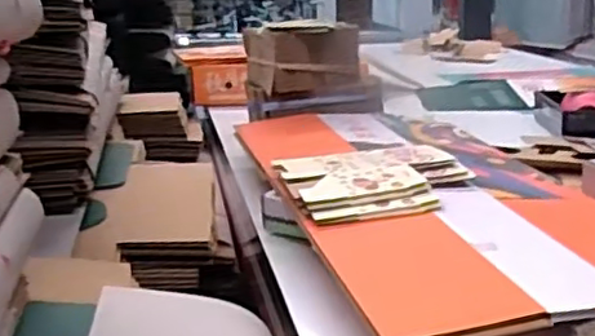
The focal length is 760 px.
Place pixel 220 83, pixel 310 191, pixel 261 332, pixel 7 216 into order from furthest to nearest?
1. pixel 220 83
2. pixel 310 191
3. pixel 261 332
4. pixel 7 216

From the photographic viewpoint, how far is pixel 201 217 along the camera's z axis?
1.29m

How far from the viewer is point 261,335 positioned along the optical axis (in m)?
0.79

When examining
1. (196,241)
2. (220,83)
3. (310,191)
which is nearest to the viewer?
(310,191)

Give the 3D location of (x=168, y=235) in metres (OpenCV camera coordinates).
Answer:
(-0.203, 0.109, 1.224)

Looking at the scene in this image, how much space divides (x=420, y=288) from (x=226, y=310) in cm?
20.8

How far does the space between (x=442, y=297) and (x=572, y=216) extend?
0.33m

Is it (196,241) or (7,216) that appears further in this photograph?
(196,241)

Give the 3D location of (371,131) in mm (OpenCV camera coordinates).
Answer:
(132, -65, 1335)

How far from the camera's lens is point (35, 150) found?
3.857 feet

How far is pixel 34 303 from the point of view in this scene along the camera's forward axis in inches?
30.05

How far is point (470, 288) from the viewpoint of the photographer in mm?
726

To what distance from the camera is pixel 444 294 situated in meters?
0.72

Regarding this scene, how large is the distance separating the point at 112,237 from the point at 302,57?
486 millimetres

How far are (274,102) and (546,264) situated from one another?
791 millimetres

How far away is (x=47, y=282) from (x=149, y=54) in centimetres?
175.4

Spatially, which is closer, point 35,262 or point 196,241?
point 35,262

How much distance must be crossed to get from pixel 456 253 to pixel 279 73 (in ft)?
2.35

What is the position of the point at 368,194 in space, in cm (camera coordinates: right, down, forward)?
(8.9, 3.3, 93.4)

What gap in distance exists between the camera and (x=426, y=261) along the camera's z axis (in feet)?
2.58

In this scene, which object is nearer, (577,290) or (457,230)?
(577,290)

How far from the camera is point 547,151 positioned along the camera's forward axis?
1407 mm

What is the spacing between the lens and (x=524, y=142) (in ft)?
4.85
